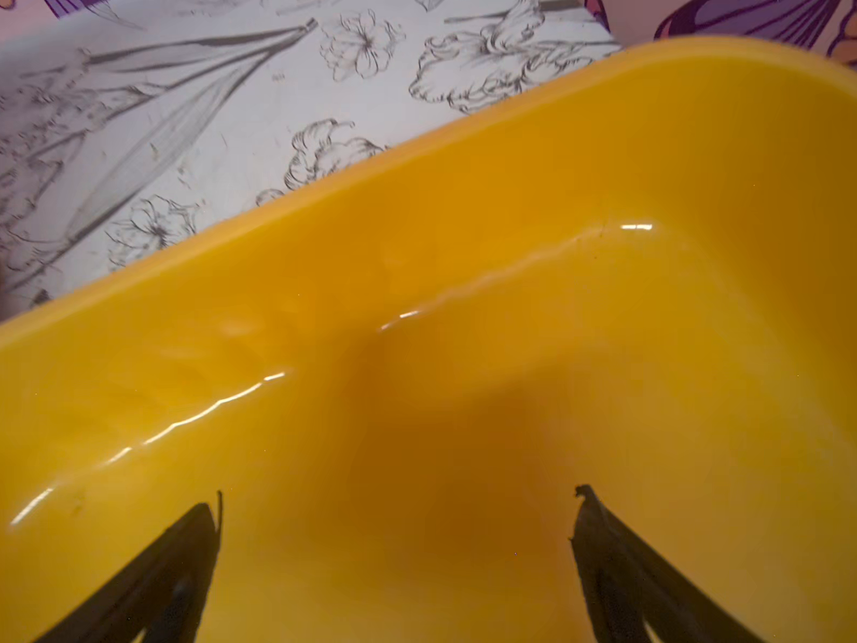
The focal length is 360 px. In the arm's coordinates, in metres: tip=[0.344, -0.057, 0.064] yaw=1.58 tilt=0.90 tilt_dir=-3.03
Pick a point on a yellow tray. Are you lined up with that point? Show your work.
Yellow tray: at (444, 280)
Going straight down, the gripper lands at: (409, 516)
Offset right in the image ≈ 0.019 m
Offset up in the image ≈ 0.088 m
Image right, in the arm's axes = (cos(yaw), sin(yaw)) = (cos(1.58), sin(1.58)) = (-0.009, 1.000)
Image up, in the arm's axes = (-sin(yaw), cos(yaw)) = (-1.000, -0.009)
Move = offset right * image right + offset up * image up = 0.019 * (-0.009, 1.000) + 0.088 * (-1.000, -0.009) = (-0.088, 0.018) m
Goal = tip + move = (0.344, -0.057) + (-0.088, 0.018) = (0.256, -0.039) m
Distance to move = sqrt((-0.088)^2 + 0.018^2) = 0.090 m
Lined up (within 0.02 m)? 0.090 >= 0.02, so no
